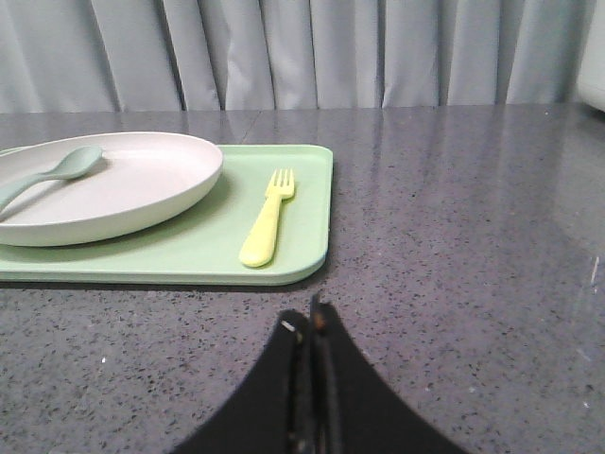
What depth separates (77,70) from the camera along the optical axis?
0.749 metres

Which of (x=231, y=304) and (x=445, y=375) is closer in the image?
(x=445, y=375)

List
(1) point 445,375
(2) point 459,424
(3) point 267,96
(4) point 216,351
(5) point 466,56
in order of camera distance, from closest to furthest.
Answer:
(2) point 459,424 → (1) point 445,375 → (4) point 216,351 → (5) point 466,56 → (3) point 267,96

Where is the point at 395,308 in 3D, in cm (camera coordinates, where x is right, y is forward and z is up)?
(5.5, 26.5, -5.3)

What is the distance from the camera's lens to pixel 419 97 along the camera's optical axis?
71.4cm

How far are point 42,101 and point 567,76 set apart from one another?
821mm

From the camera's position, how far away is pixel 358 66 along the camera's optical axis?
70.3cm

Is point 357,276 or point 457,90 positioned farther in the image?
point 457,90

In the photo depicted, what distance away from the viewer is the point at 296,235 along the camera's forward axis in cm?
34.3

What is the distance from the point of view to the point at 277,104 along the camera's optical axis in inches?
29.69

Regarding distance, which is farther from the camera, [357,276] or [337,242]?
[337,242]

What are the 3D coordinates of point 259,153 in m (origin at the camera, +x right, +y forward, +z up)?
(-0.044, 0.516, 0.069)

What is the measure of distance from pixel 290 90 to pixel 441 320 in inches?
21.56

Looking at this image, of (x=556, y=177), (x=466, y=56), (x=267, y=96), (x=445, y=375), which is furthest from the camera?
(x=267, y=96)

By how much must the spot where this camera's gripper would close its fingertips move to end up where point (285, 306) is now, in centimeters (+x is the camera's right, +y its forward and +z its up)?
(-1.1, 15.4, -2.1)

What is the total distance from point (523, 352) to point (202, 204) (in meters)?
0.270

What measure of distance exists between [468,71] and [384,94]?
0.124 metres

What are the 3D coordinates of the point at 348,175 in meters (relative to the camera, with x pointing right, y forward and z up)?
(0.048, 0.460, 0.040)

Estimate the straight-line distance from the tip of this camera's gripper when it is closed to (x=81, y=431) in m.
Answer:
0.139

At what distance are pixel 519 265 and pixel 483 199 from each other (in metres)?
0.107

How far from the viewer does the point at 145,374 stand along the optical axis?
0.227 meters

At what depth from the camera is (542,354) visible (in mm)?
230

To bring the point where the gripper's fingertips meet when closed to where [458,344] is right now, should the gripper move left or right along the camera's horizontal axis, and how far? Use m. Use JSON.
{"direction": "right", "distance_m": 0.077}

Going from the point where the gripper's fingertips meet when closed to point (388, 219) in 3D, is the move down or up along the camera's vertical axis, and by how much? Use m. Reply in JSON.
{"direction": "up", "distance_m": 0.029}

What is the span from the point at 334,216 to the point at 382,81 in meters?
0.405

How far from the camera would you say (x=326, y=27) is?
2.208ft

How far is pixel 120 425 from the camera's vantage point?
20.1 centimetres
